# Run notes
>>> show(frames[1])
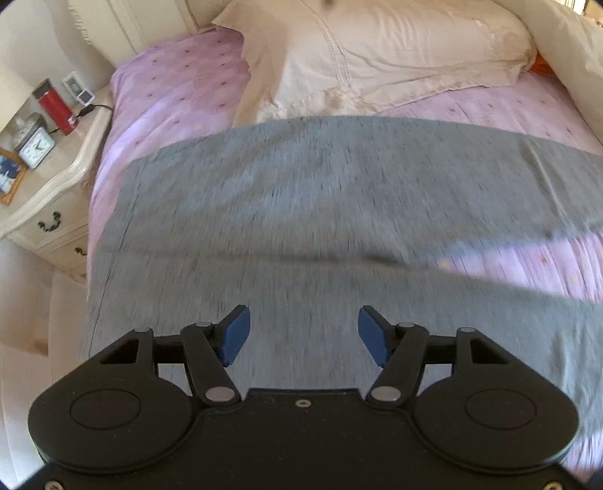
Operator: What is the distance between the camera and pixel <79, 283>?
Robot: 79.9 cm.
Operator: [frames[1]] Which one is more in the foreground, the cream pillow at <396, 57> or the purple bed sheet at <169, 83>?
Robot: The cream pillow, it seems.
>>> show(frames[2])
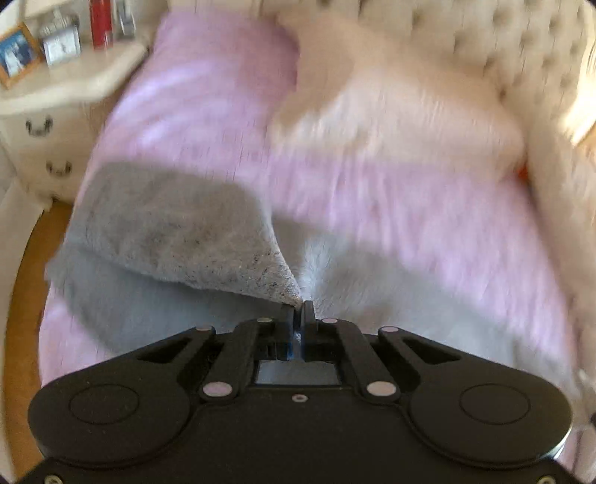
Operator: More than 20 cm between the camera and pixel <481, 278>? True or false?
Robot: true
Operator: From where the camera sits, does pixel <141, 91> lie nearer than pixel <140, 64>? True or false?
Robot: true
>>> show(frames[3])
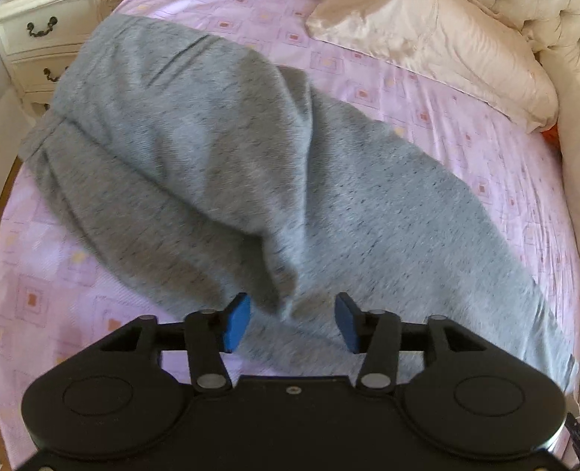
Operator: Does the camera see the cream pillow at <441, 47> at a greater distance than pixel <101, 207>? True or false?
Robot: true
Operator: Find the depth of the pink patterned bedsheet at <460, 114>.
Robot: The depth is 30.1 cm.
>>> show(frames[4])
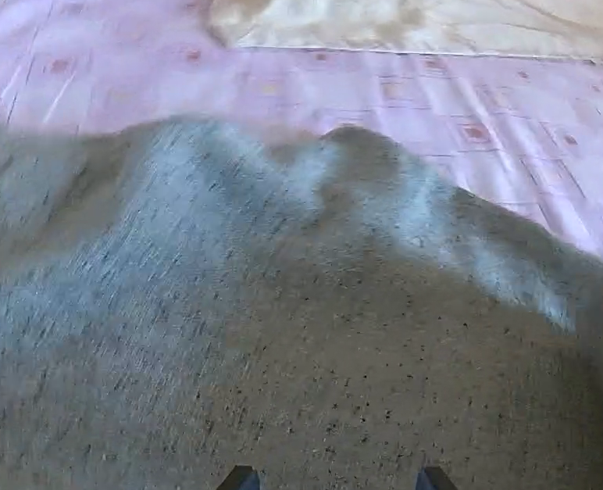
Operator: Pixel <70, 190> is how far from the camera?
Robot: The depth is 23.1 cm.
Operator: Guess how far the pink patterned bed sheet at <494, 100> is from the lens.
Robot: About 37.8 cm from the camera.
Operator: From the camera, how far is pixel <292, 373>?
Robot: Close to 20.3 cm.
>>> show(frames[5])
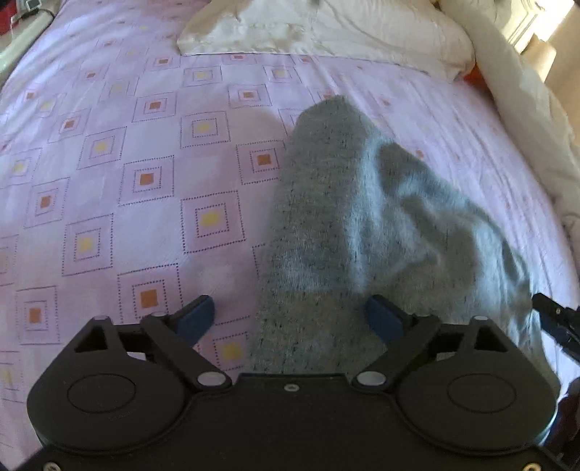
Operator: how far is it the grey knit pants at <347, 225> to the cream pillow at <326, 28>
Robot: They're about 32.0 cm apart.
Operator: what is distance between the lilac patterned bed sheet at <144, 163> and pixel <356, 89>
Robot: ~23.1 cm
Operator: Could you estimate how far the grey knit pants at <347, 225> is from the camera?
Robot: The depth is 14.2 cm.
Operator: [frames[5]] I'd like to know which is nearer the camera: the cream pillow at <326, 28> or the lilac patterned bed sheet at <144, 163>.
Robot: That would be the lilac patterned bed sheet.
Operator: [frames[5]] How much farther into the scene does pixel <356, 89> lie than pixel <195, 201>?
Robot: 10.8 cm farther.
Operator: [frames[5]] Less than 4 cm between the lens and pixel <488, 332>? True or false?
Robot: false
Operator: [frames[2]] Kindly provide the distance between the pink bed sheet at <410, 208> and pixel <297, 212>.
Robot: They're about 17.6 cm apart.
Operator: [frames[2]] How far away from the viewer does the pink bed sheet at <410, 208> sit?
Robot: I'd estimate 38.3 cm.
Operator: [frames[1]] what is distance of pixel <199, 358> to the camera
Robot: 7.2 cm from the camera.
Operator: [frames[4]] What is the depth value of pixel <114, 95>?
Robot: 31.1 cm from the camera.
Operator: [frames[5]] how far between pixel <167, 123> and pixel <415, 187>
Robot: About 19.5 cm.
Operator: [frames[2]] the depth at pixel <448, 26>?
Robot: I'd say 47.7 cm.
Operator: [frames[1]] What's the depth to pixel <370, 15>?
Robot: About 28.9 cm.
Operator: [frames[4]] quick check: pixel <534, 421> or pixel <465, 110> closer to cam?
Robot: Pixel <534, 421> is closer to the camera.
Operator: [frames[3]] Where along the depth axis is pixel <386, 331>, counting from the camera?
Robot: About 8.0 cm.
